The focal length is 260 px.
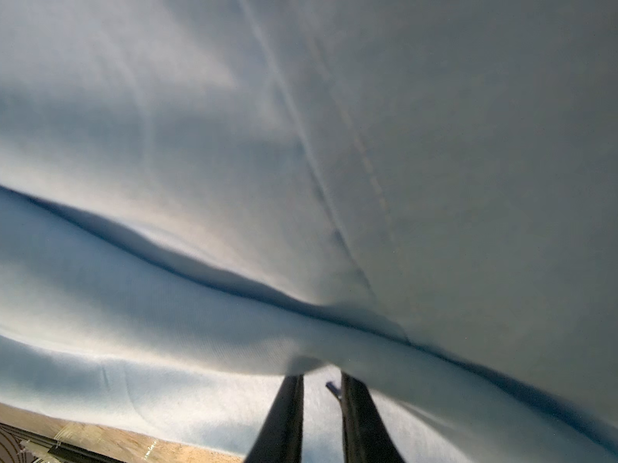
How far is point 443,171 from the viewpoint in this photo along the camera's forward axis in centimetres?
5.9

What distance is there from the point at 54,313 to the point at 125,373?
0.199ft

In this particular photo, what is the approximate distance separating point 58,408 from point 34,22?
7.47 inches

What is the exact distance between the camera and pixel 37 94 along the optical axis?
0.209 ft

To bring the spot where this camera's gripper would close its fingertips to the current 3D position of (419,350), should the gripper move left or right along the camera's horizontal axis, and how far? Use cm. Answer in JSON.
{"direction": "right", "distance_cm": 3.3}

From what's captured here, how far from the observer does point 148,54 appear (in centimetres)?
5.5

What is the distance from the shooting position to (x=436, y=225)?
65 mm

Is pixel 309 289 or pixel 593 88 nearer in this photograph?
pixel 593 88

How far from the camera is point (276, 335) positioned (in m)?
0.09

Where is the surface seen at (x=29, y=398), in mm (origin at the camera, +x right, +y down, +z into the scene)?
(-157, 88, 156)

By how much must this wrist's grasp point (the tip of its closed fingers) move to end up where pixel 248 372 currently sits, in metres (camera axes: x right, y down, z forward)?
(-0.026, -0.001, 0.003)

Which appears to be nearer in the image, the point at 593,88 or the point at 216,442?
the point at 593,88

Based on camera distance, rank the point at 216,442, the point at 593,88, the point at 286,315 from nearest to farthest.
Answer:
1. the point at 593,88
2. the point at 286,315
3. the point at 216,442

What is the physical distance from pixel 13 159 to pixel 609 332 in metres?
0.16

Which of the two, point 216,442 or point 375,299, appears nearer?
point 375,299

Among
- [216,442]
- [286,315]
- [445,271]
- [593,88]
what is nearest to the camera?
[593,88]

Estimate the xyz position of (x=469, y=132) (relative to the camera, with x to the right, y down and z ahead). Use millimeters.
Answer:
(35, -20, 54)

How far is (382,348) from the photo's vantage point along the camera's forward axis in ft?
0.28

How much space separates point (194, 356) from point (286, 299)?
0.04 m

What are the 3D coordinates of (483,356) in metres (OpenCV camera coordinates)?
(0.054, 0.036, 0.078)

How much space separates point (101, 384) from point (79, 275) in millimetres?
92

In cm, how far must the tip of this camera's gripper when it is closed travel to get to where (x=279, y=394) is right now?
2.2

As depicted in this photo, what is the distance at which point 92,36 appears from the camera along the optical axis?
0.181ft

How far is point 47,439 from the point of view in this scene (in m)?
0.44

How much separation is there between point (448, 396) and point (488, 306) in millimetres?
32

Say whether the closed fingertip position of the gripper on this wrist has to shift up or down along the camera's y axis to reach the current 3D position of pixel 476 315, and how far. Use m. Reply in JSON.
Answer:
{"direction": "up", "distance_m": 0.027}

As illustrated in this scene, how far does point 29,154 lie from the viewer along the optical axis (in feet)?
0.23
